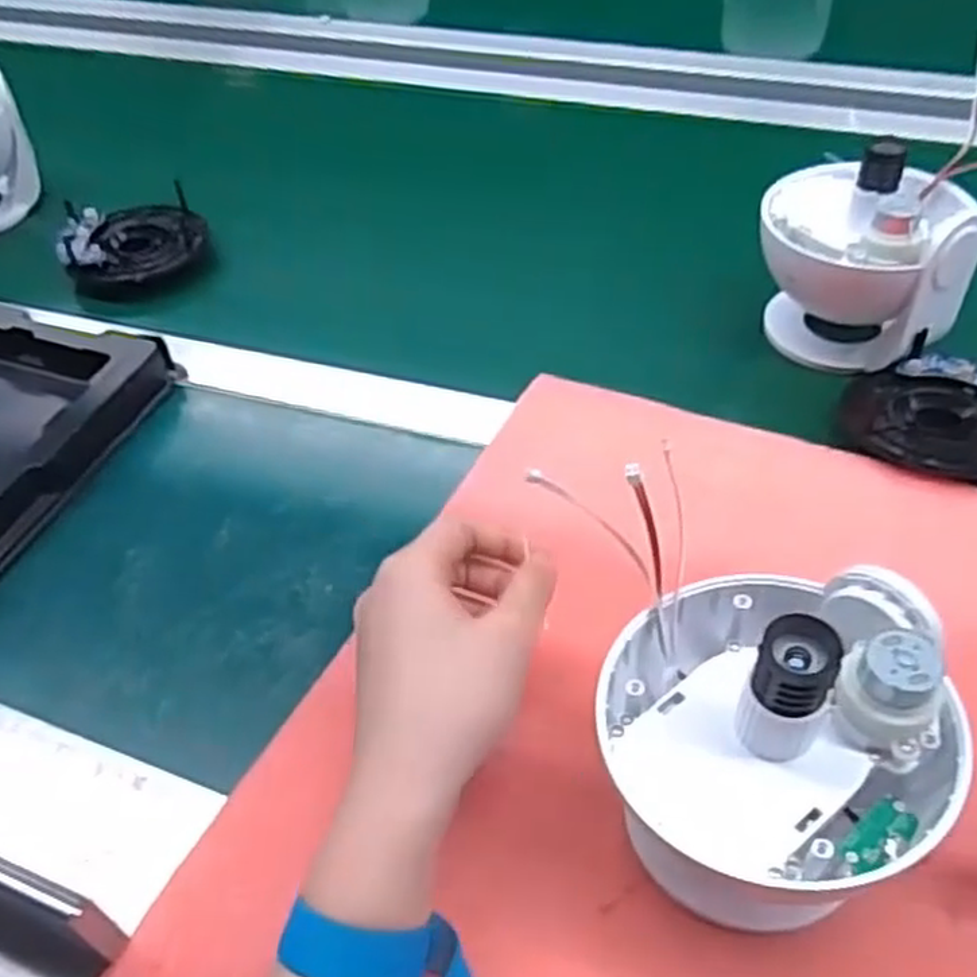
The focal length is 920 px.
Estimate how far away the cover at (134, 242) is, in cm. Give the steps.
Edge pixels: (58, 258), (210, 230)
Real size ≈ 11.0 cm
Size in pixels = √((210 − 58)² + (258 − 230)²) = 155 px
Distance from the camera = focal length × real size ÷ size in pixels = 920 × 11.0 ÷ 155 = 65.3 cm
